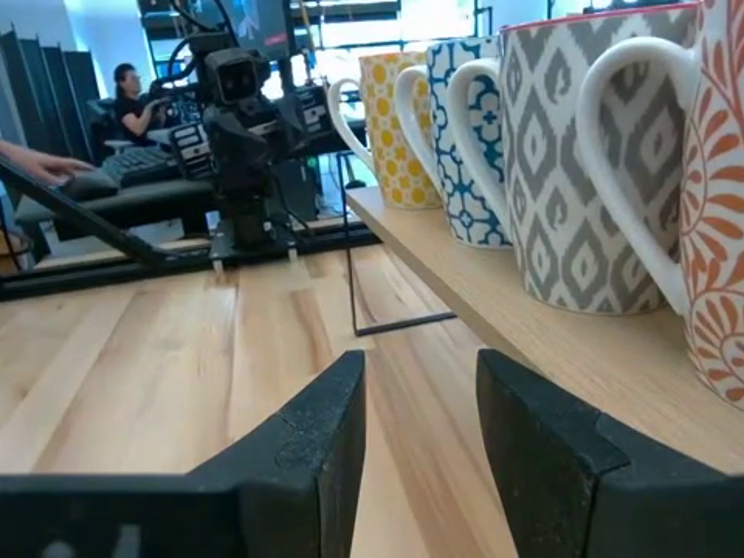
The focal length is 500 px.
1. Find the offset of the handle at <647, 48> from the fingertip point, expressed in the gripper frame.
6.3 centimeters right, 6.8 centimeters up and 5.3 centimeters forward.
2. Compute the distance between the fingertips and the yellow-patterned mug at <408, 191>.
27.2 centimeters.
